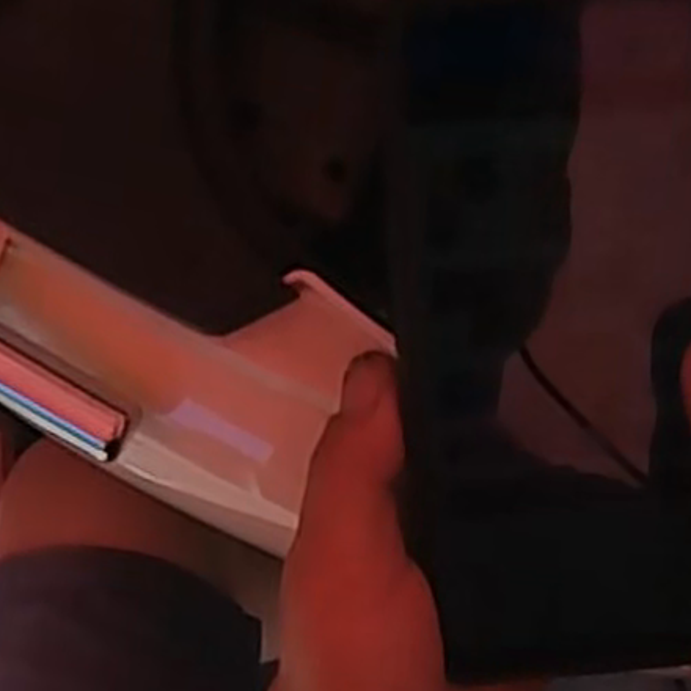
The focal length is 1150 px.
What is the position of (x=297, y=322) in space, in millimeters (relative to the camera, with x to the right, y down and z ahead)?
(-12, -6, 313)

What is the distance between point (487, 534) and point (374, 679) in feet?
0.146

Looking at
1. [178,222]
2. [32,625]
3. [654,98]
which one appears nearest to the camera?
[654,98]

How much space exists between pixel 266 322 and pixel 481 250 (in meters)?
0.077

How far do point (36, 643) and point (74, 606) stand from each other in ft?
0.073

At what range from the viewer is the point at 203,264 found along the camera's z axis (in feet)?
1.021

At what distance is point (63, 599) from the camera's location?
1.649ft

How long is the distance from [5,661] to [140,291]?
258 mm

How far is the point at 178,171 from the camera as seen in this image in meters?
0.310

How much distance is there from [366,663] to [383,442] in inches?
2.03

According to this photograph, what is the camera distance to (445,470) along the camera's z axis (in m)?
0.268

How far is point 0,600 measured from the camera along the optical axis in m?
0.514

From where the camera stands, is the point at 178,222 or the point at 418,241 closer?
the point at 418,241

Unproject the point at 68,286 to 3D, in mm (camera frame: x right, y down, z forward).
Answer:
(-78, -16, 347)

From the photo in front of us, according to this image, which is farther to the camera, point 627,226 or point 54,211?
point 54,211

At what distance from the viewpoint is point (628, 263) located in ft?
0.832

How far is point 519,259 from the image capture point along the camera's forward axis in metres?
0.256

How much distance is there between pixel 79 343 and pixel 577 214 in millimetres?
162

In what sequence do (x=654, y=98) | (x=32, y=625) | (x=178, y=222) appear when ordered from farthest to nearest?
1. (x=32, y=625)
2. (x=178, y=222)
3. (x=654, y=98)

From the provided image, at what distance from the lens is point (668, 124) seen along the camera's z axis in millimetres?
246

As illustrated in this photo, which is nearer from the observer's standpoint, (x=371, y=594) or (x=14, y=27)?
(x=371, y=594)

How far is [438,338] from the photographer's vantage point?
10.36 inches

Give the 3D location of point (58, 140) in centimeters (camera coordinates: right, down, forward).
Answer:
(-7.1, -5.1, 31.3)
